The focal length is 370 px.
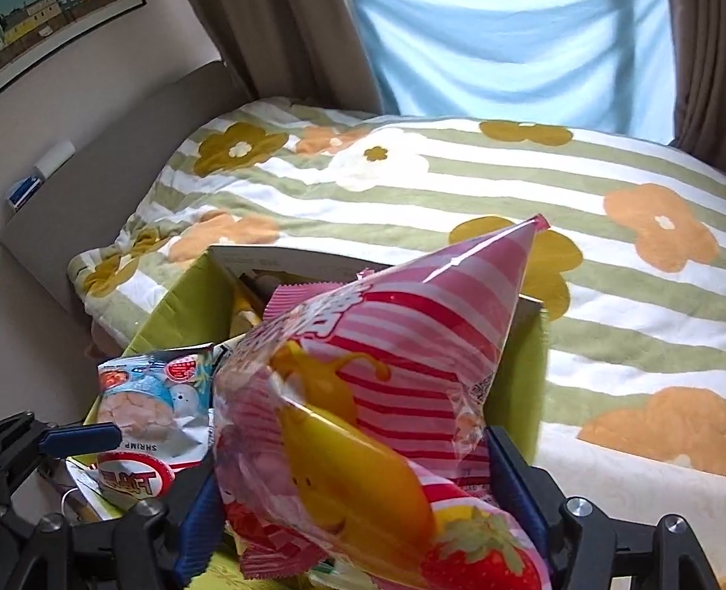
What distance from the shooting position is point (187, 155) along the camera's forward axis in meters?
1.083

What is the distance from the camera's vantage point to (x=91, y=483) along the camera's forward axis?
197mm

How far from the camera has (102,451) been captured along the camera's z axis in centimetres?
17.1

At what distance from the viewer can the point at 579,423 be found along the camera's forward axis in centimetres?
39.5

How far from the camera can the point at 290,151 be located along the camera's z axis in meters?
1.065

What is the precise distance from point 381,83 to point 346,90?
0.452 feet

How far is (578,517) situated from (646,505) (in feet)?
0.810

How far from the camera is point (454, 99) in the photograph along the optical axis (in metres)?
1.191

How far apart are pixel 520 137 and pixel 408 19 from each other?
0.618 metres

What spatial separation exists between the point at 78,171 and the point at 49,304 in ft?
1.390

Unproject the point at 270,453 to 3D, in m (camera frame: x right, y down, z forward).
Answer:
(-0.020, 0.034, 0.074)

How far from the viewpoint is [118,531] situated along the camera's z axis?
0.056 metres

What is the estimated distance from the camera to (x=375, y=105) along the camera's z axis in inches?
50.66

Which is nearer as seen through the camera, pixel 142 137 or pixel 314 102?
pixel 142 137

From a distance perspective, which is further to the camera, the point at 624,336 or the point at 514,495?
the point at 624,336

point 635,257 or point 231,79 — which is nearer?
point 635,257

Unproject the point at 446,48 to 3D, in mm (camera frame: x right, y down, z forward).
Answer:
(288, -875, 1067)
